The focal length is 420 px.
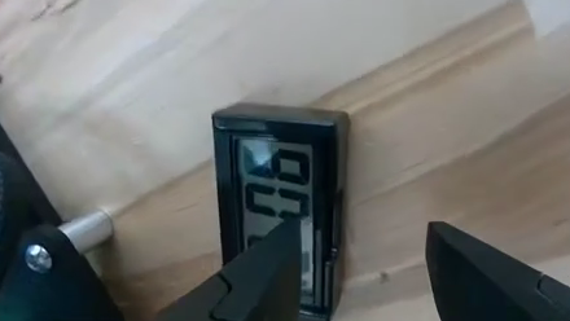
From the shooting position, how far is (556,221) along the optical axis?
0.375ft

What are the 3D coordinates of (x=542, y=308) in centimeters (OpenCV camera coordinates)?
(3.8, 2.2, 5.8)

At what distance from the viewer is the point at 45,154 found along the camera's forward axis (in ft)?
0.557

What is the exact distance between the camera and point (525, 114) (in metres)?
0.109

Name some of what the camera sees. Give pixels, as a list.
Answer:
- grey screen [279, 212]

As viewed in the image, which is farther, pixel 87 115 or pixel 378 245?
pixel 87 115

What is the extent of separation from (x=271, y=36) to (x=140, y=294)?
0.116 meters

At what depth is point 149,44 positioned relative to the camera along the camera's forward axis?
142 millimetres

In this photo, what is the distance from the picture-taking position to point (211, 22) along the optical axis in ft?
0.435

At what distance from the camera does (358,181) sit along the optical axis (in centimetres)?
13.1

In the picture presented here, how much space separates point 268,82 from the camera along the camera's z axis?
0.132 meters

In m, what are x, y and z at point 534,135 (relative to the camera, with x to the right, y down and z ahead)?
(0.069, -0.007, 0.110)

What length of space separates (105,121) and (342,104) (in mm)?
87

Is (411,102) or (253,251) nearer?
(253,251)

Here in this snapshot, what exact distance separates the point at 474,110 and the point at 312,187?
5.0 cm

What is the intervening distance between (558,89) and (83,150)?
0.159 metres

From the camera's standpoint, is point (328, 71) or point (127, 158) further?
point (127, 158)

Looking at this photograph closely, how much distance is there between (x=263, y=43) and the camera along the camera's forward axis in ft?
0.423
